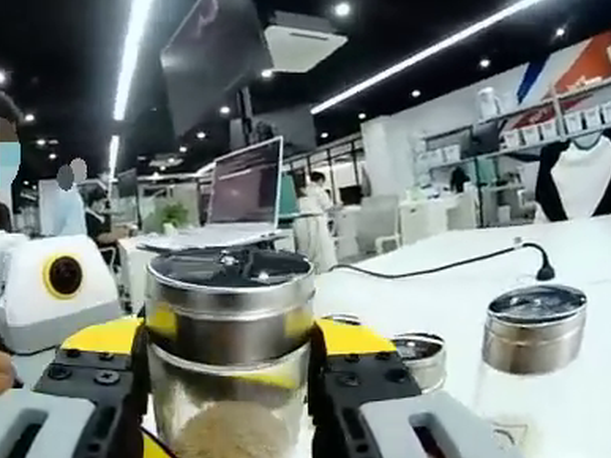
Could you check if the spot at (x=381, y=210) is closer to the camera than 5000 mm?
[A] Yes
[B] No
[A] Yes
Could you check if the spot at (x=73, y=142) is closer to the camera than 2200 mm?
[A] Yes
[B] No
[B] No
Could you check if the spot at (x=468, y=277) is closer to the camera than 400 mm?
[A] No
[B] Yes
[A] No
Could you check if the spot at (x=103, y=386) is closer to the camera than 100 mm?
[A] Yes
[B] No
[A] Yes
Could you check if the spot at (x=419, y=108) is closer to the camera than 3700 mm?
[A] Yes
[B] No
[B] No
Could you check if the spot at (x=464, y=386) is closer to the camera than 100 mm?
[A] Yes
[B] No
[B] No
